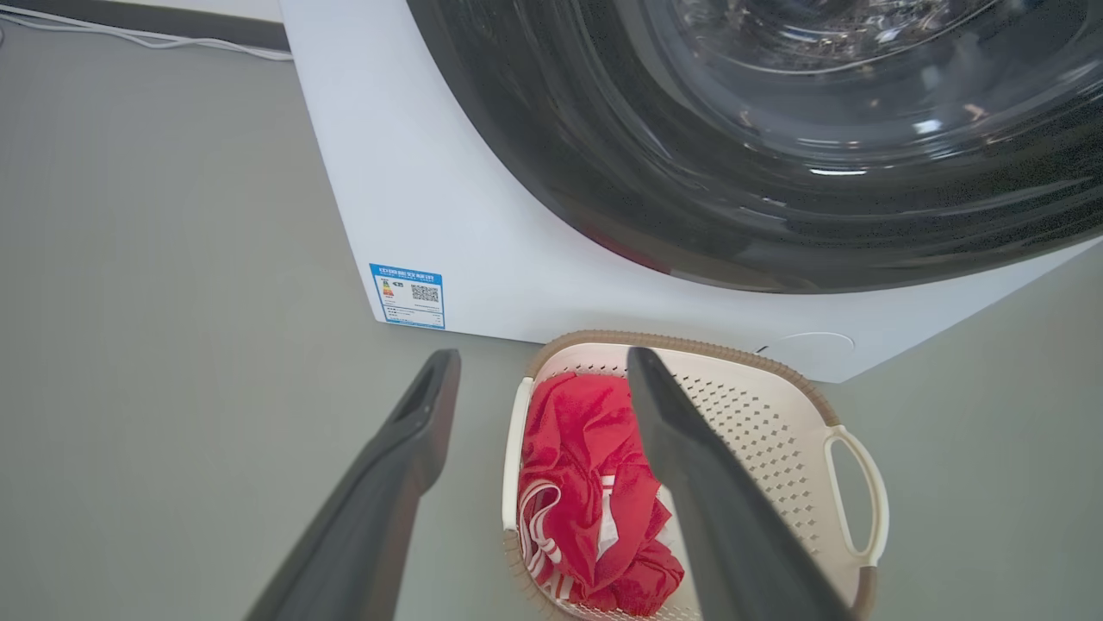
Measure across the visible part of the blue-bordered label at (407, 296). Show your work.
Actual span ≈ 7.3 cm
Edges: (376, 292), (442, 301)
Span in pixels = √((442 - 376)² + (301 - 292)²) = 67 px
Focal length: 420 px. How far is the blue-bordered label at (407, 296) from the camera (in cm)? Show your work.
Distance = focal length × actual span / span in pixels = 420 × 7.3 / 67 = 45.8 cm
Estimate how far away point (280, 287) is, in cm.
53.1
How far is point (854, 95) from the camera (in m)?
0.265
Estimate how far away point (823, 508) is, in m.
0.373
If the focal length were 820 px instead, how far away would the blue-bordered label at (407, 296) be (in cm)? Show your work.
Distance = focal length × actual span / span in pixels = 820 × 7.3 / 67 = 89.3 cm
